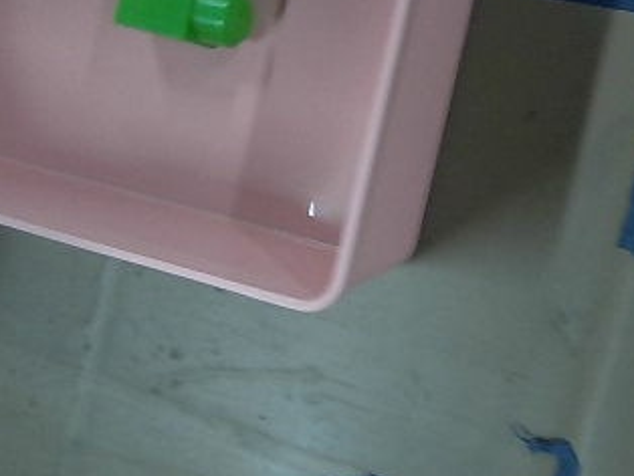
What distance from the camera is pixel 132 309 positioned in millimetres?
491

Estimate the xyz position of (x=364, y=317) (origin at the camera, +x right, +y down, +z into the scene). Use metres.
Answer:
(0.022, 0.037, 0.438)

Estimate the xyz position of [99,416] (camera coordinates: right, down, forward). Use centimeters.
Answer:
(-11.1, 9.2, 50.1)

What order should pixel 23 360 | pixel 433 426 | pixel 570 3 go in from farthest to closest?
pixel 23 360, pixel 433 426, pixel 570 3

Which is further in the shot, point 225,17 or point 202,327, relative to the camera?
point 202,327

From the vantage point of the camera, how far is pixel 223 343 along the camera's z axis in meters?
0.470

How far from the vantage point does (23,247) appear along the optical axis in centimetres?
51.7

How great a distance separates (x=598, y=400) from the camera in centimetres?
39.5

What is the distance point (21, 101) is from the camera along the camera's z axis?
512 mm

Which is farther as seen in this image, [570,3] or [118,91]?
[118,91]

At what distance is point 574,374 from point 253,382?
0.156 m

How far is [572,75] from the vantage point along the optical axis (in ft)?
1.290

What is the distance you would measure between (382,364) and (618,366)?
0.107 m

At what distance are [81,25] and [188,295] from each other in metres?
0.151

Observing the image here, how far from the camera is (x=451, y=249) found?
41.9 cm

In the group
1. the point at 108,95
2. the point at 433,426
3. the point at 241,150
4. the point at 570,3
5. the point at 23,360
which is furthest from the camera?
the point at 23,360

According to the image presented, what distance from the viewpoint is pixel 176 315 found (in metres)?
0.480

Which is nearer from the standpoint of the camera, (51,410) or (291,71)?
(291,71)

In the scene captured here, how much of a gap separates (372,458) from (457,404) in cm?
5.0

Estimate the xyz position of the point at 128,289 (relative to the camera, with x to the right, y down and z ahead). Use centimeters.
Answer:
(-9.6, 2.6, 49.2)

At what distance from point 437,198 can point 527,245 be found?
4.6 centimetres

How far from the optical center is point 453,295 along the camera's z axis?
42.0 cm

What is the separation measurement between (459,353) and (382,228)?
0.086m
